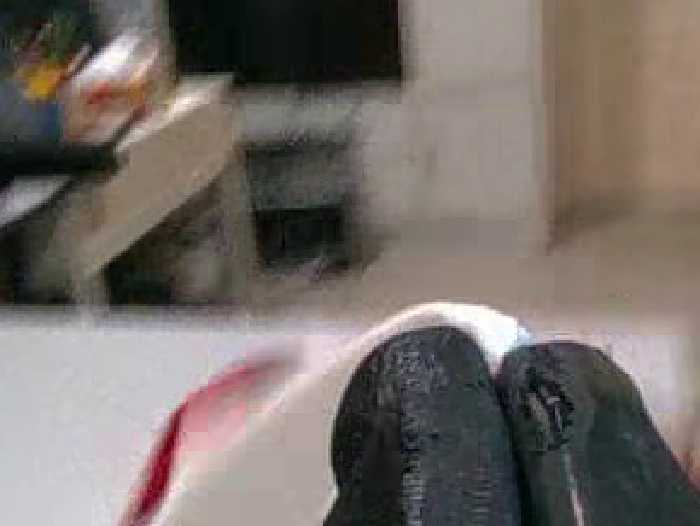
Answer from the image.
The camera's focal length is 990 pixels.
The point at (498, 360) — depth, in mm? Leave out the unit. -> 91
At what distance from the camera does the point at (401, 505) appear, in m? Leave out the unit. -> 0.065
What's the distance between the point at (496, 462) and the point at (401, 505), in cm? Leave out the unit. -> 1.0
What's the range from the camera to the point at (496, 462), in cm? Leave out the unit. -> 7.2
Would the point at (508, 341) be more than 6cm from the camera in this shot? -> yes
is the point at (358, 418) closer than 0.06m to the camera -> no
